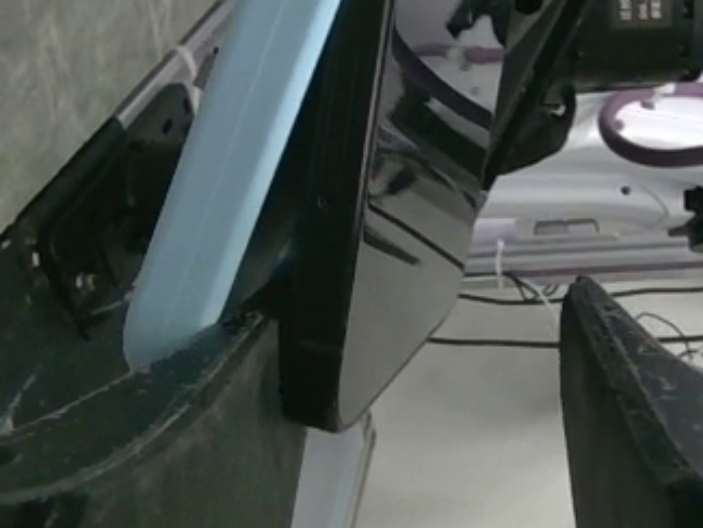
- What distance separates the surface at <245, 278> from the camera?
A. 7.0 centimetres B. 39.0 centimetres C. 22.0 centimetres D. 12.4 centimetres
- D. 12.4 centimetres
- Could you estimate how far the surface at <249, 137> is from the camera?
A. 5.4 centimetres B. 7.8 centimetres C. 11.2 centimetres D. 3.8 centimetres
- C. 11.2 centimetres
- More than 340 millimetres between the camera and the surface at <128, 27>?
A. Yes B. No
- A. Yes
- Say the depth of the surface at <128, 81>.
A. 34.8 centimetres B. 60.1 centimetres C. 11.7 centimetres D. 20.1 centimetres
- B. 60.1 centimetres
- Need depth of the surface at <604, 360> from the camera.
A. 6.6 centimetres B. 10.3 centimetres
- B. 10.3 centimetres
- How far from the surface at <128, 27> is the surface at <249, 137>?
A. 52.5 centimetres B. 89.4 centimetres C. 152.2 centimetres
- A. 52.5 centimetres
